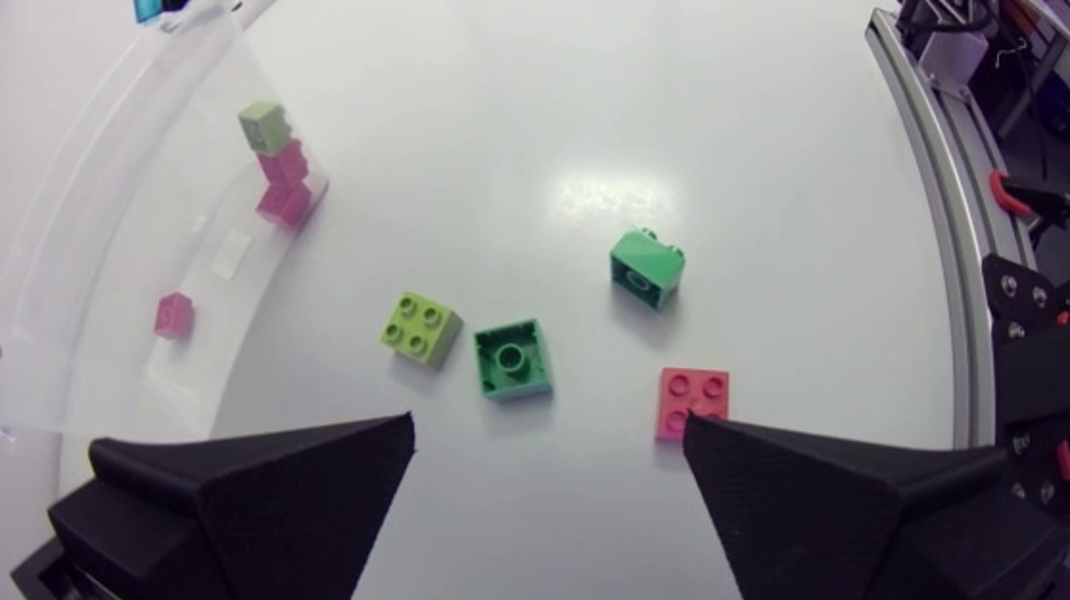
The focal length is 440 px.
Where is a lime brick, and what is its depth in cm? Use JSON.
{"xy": [422, 326], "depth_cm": 21.7}
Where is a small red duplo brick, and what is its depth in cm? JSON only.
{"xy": [691, 390], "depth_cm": 18.7}
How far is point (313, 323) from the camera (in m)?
0.252
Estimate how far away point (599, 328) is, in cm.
22.3
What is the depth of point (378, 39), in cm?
36.2
